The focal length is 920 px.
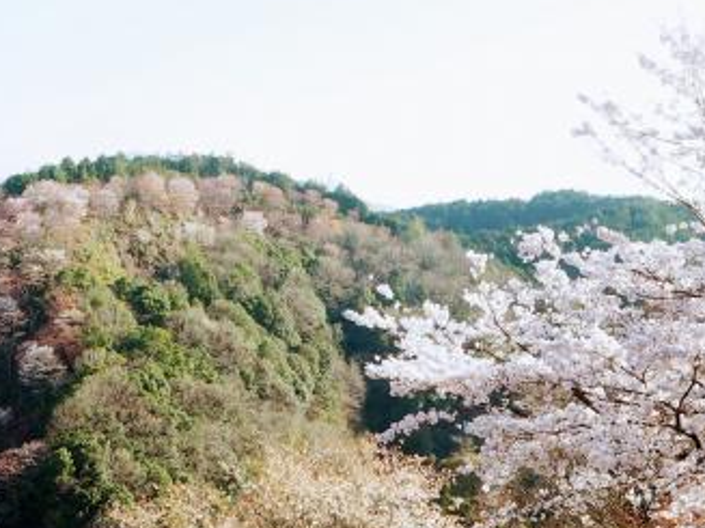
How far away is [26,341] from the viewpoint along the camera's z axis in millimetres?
38402

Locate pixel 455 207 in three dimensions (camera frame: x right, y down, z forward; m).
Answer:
(8.10, -4.47, 81.71)

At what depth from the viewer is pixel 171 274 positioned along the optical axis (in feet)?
157

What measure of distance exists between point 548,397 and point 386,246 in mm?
52778

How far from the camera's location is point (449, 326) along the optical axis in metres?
8.24

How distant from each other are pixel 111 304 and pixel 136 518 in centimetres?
1598

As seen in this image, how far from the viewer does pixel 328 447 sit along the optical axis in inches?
1573

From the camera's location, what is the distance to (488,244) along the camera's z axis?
68.8 meters

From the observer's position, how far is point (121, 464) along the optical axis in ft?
106

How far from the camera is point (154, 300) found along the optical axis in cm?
4313

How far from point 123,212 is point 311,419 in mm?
16681

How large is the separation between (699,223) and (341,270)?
49.1 meters

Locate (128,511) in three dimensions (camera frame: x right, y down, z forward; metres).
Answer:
(-7.17, 8.00, 28.49)

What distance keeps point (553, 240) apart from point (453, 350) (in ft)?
5.97

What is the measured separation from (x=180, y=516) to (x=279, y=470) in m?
3.22

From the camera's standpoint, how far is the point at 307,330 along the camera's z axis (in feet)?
170

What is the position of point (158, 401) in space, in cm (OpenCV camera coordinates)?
(-772, 551, 3580)

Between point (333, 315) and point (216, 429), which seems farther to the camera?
point (333, 315)

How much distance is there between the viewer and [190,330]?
4209cm
